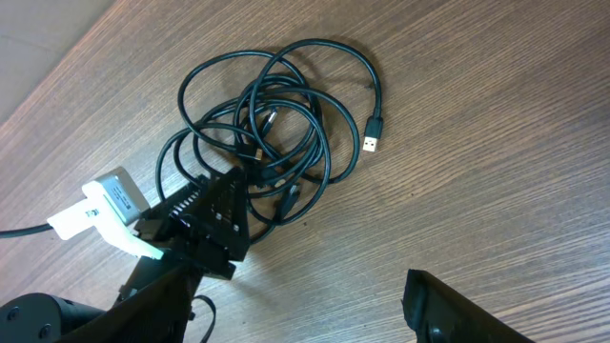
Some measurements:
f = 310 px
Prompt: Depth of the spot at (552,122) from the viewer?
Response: Roughly 9.6 in.

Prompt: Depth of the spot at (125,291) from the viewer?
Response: Roughly 9.5 in.

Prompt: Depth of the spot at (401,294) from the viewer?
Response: Roughly 11.5 in.

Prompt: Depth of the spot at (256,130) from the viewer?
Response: Roughly 12.2 in.

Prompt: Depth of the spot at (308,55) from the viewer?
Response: Roughly 12.2 in.

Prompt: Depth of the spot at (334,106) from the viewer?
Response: Roughly 11.3 in.

